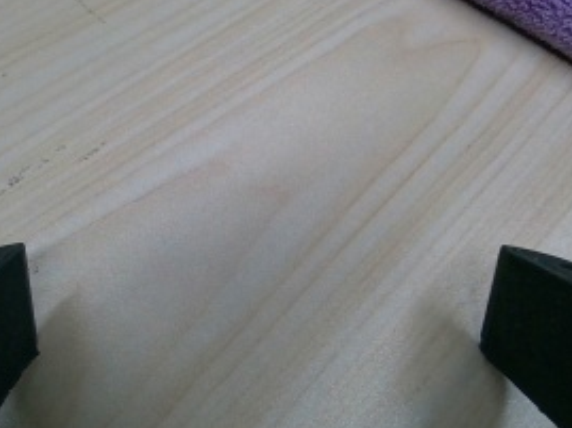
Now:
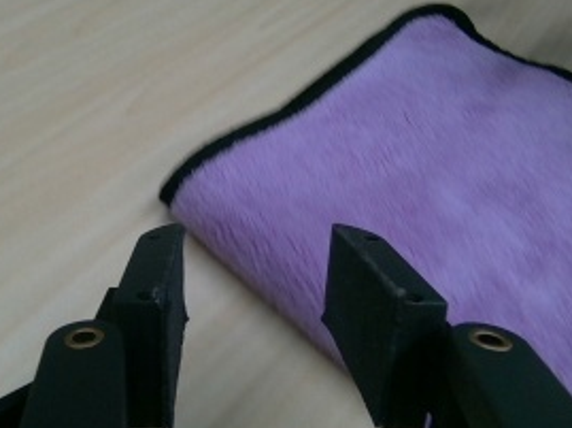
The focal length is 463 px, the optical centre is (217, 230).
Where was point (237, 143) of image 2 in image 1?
out of view
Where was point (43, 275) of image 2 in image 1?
out of view
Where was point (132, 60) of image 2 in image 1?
out of view
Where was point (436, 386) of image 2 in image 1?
on the gripper
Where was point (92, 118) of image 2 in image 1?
out of view
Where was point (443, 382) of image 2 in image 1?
on the gripper
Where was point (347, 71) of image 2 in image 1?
out of view
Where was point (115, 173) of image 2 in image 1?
out of view
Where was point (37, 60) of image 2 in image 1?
out of view
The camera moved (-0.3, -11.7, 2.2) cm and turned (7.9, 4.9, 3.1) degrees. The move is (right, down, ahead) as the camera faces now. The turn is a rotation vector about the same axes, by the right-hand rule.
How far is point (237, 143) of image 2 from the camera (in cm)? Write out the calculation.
Same point in image 1: out of view, so can't triangulate
Estimated depth ~ 18.5 cm
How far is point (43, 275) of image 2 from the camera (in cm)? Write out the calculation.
Same point in image 1: out of view, so can't triangulate
Estimated depth ~ 16.5 cm
